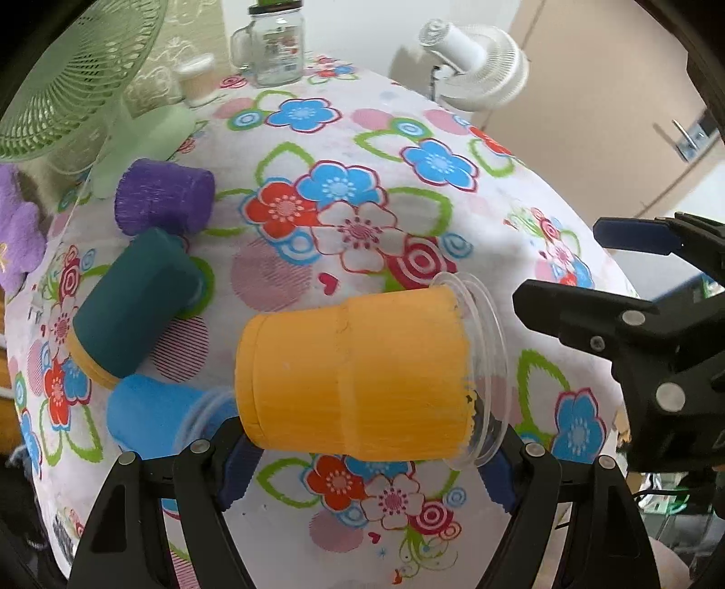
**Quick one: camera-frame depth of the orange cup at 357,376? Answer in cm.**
roughly 7.5 cm

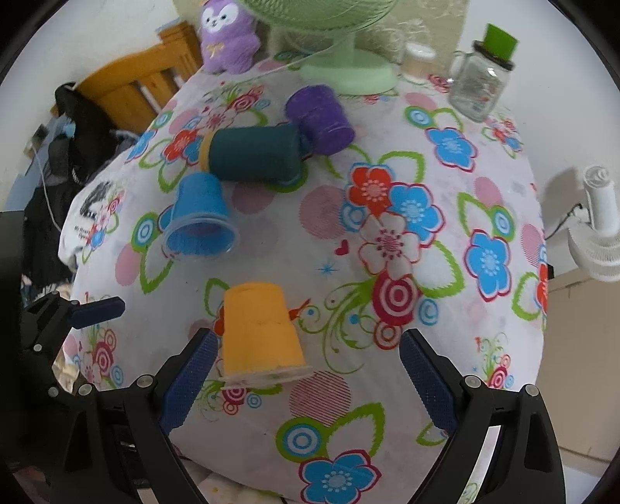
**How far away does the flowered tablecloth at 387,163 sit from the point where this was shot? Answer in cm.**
roughly 26.5 cm

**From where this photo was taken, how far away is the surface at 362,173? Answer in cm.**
roughly 26.3 cm

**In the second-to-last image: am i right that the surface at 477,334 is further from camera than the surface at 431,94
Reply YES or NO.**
NO

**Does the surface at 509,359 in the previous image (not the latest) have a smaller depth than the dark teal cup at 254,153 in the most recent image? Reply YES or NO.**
YES

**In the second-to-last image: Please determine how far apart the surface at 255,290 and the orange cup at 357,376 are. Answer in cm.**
roughly 14.3 cm

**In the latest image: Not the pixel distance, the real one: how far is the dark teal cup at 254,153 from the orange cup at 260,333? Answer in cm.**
roughly 17.6 cm

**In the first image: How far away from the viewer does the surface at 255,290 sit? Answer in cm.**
roughly 19.0 cm

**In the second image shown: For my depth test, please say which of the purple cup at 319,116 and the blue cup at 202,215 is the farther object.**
the purple cup

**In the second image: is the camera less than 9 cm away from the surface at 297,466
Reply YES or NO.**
NO

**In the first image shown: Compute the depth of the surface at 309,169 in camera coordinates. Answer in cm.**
roughly 23.1 cm

